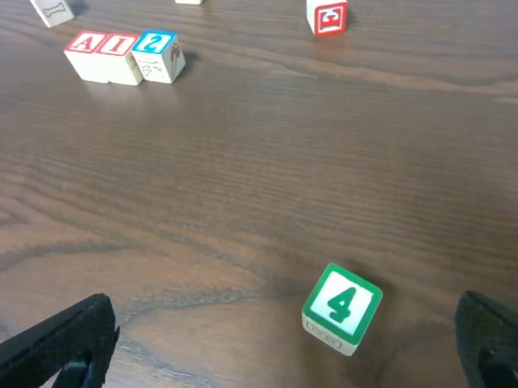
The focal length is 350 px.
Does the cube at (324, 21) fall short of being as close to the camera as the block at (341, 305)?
yes
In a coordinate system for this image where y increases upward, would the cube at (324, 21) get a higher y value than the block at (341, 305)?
yes
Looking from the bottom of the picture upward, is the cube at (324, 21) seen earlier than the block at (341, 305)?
no
